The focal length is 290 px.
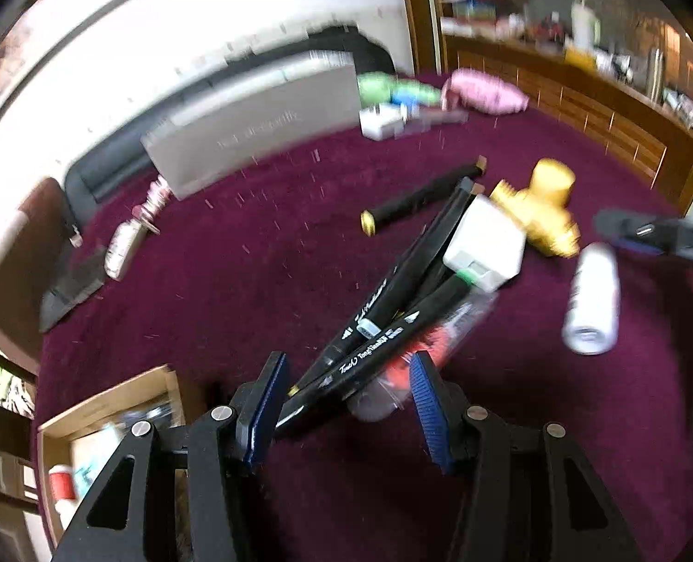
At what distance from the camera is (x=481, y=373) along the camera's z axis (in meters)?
0.139

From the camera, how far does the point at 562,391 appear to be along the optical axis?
0.120 meters

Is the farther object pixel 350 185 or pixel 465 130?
pixel 465 130

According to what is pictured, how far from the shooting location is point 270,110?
0.924 ft

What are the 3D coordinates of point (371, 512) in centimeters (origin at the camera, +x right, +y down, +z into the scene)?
(1.2, 11.4, 10.5)

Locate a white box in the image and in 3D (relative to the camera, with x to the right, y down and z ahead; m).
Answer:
[484,248], at (0.081, -0.020, 0.152)

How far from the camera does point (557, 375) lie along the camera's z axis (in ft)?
0.414

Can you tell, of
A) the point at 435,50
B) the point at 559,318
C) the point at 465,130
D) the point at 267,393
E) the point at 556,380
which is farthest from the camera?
the point at 435,50

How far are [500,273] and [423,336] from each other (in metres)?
0.059

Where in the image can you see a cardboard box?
(110, 418)

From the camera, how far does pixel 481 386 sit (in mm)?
135

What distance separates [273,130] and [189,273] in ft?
0.653

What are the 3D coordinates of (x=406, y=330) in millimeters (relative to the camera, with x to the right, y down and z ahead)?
(31, 25, 141)

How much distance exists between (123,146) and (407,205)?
4.421ft

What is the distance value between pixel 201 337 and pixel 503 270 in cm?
20.7

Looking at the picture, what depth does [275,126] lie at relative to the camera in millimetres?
300

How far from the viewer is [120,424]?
0.421 ft

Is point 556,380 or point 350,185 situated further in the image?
point 350,185

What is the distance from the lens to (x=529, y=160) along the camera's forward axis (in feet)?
0.827
